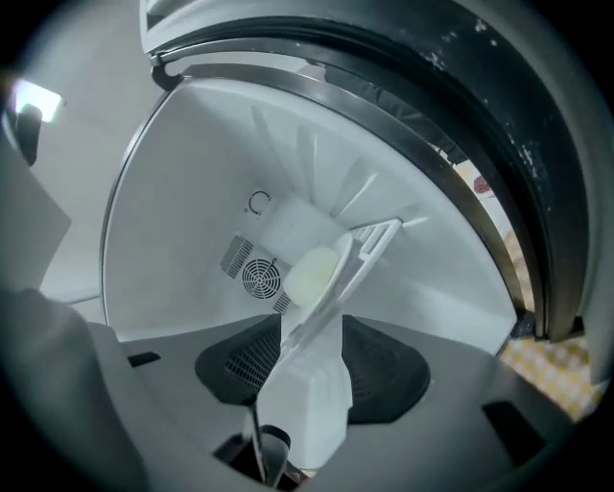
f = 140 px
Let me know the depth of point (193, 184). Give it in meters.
The camera is 0.161 m from point (193, 184).

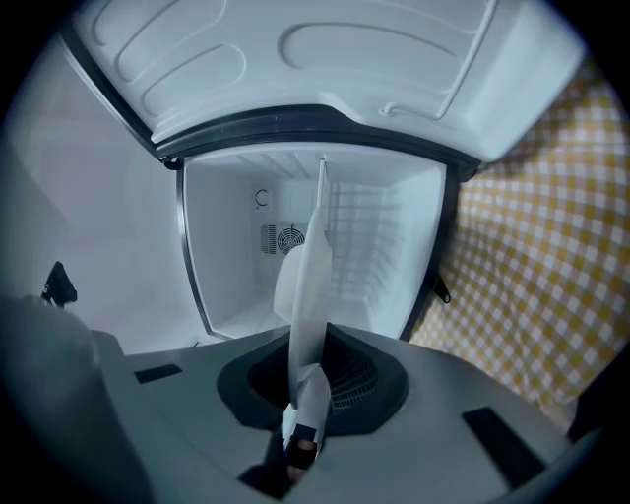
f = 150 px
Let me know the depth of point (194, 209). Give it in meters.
The camera is 0.228 m from point (194, 209).

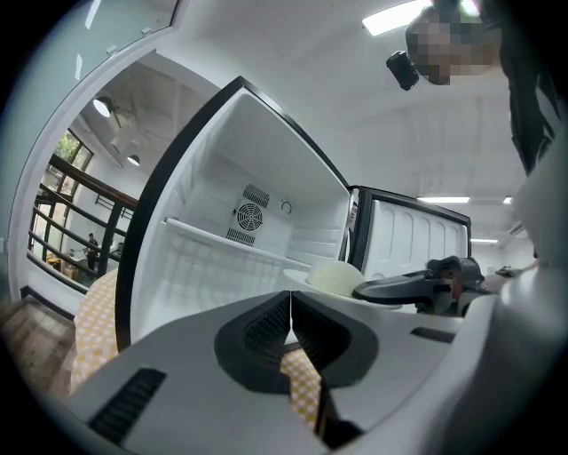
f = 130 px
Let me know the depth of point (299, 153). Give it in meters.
The camera is 0.277 m from point (299, 153).

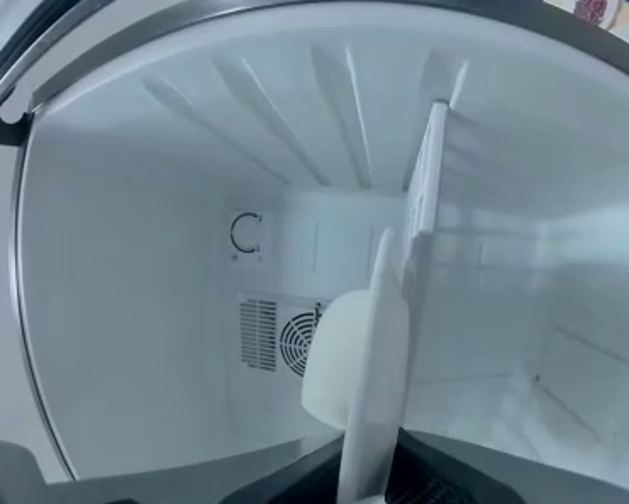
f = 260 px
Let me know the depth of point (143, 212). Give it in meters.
The camera is 0.220 m from point (143, 212).

